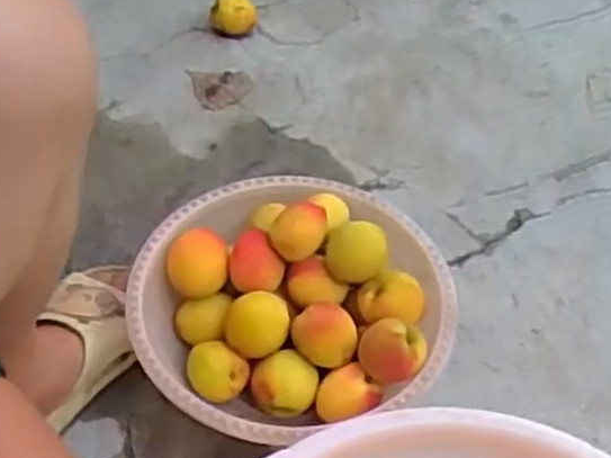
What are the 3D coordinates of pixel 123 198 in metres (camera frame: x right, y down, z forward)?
(-0.190, -0.031, 0.905)

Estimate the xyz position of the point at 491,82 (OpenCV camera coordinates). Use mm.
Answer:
(220, -172, 1055)

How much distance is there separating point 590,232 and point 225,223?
387mm

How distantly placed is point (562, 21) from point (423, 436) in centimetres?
71.9

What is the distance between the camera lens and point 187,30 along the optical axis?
108.1 centimetres

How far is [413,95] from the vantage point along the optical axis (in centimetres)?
104.0

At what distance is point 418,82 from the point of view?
3.451 ft

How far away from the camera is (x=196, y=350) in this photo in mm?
739

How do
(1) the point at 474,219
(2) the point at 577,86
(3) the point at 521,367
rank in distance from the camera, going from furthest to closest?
(2) the point at 577,86 → (1) the point at 474,219 → (3) the point at 521,367

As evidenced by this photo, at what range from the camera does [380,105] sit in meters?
1.036

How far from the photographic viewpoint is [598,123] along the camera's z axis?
1033mm

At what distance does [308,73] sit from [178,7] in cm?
18.7

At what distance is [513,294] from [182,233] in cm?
33.4

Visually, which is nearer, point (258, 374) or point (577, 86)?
point (258, 374)

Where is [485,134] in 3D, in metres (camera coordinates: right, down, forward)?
(0.203, -0.105, 0.999)

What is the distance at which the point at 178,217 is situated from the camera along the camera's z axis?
2.541 feet

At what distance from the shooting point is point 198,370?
2.413ft

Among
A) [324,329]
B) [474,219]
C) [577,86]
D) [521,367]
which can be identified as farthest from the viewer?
[577,86]

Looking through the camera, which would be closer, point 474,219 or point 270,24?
point 474,219

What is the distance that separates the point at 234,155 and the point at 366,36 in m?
0.263

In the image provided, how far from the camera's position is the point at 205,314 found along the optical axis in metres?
0.762

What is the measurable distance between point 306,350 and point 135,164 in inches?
13.07

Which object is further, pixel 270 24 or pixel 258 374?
pixel 270 24
